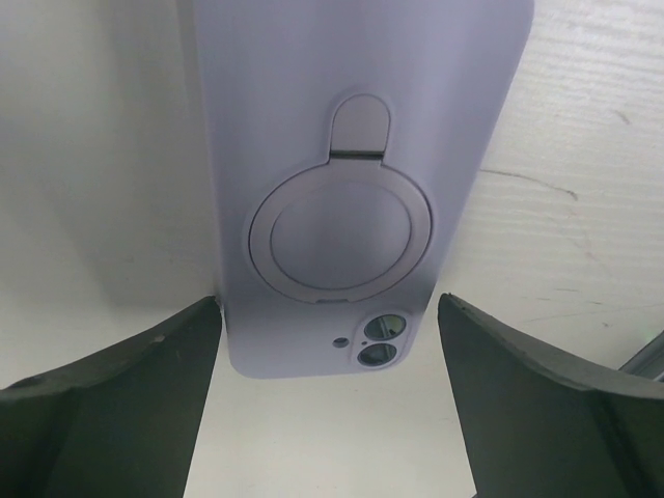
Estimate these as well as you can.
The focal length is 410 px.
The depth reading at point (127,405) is 80 millimetres.
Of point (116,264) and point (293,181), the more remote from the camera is point (116,264).
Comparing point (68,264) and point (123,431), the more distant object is point (68,264).
